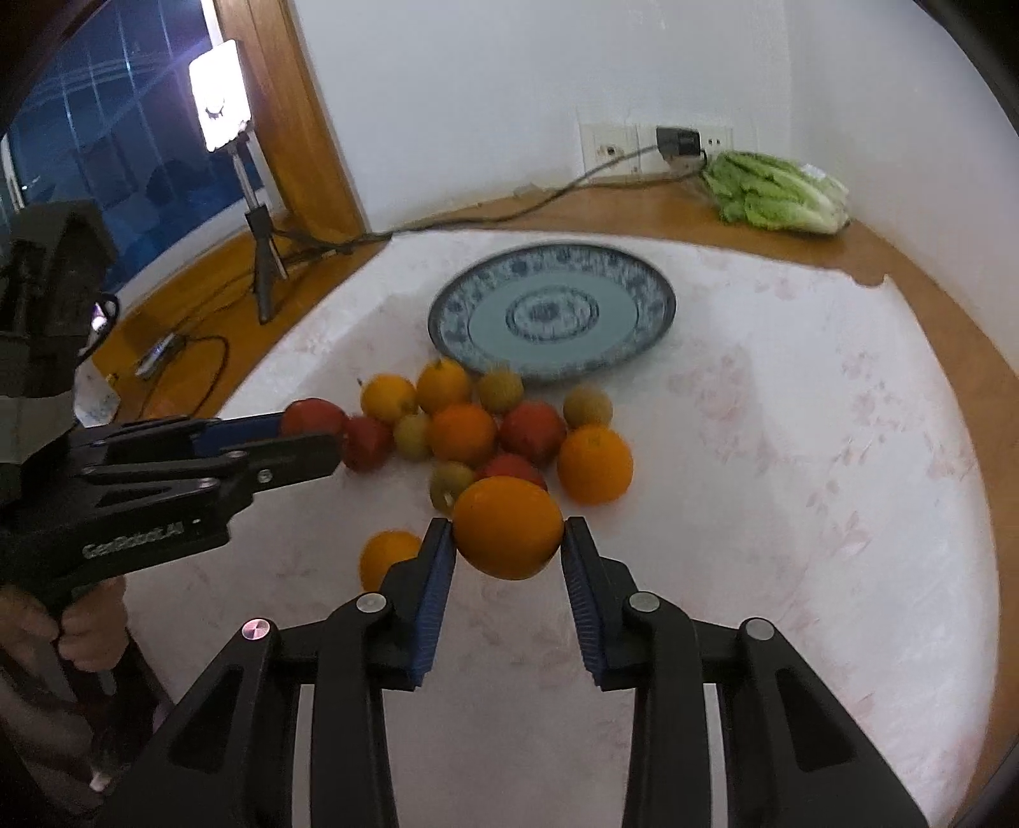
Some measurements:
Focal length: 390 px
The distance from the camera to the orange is 11 cm.
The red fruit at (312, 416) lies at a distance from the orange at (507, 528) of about 10 cm.
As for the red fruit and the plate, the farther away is the plate.
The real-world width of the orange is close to 3 cm.
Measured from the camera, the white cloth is 16 cm away.
